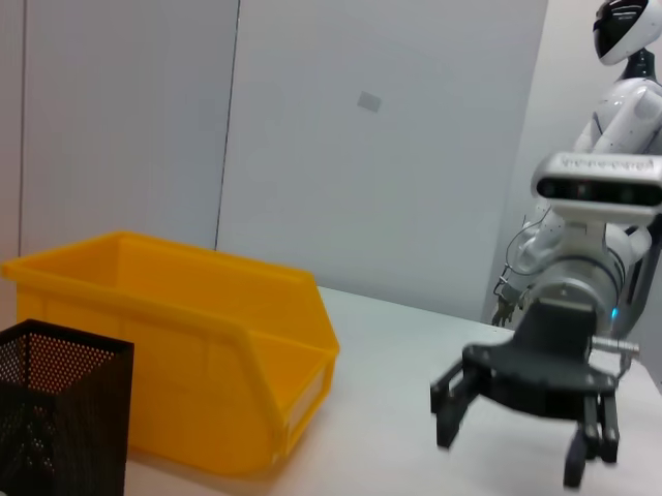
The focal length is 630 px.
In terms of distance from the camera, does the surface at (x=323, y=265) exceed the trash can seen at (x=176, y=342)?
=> yep
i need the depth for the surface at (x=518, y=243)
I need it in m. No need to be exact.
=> roughly 2.1 m
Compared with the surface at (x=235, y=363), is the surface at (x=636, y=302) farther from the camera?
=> yep
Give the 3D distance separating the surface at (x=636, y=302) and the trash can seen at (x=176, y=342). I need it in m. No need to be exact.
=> roughly 1.9 m
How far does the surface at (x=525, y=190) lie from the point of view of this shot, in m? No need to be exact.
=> roughly 2.5 m
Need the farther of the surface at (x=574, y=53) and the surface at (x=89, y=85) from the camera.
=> the surface at (x=574, y=53)
